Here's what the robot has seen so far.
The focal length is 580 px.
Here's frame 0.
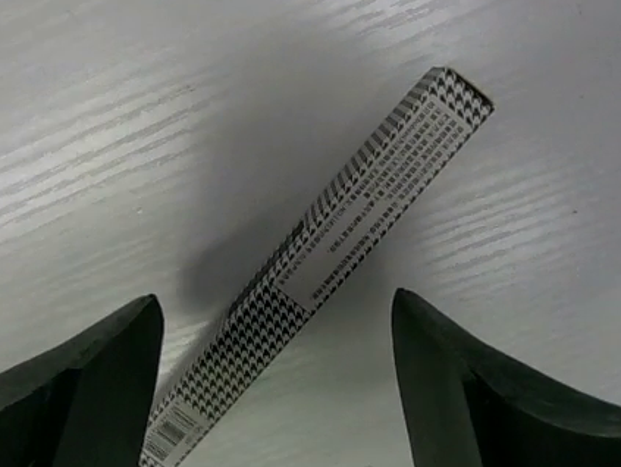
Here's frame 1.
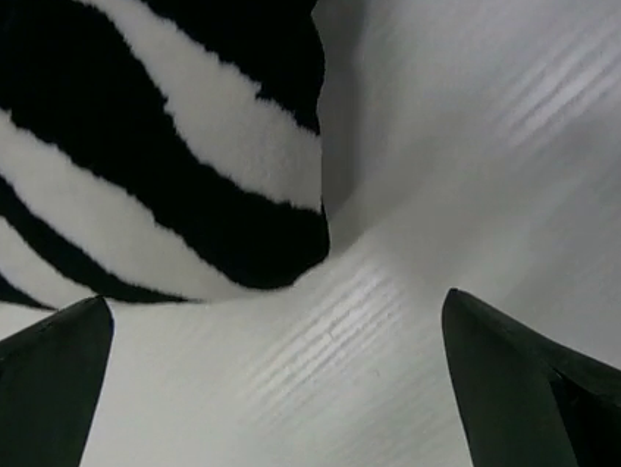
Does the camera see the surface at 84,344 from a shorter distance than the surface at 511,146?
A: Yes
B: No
A

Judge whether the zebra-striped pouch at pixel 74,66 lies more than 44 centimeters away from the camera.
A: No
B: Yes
A

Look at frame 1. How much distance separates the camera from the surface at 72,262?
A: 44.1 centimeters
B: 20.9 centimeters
B

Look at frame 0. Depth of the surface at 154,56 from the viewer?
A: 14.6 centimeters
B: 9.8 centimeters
A

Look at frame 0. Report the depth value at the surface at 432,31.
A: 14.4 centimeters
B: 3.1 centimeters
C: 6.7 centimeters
A

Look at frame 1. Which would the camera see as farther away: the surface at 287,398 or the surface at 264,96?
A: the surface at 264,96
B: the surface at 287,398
B

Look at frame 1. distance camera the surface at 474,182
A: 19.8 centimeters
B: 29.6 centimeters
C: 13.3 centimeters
A

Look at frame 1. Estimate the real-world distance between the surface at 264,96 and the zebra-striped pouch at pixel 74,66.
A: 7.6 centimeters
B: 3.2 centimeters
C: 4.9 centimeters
A

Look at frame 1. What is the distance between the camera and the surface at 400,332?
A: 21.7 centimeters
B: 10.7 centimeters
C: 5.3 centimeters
A

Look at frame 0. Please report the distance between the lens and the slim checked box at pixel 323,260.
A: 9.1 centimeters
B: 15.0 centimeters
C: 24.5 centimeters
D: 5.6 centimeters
B

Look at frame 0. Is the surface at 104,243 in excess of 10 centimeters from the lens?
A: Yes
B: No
A

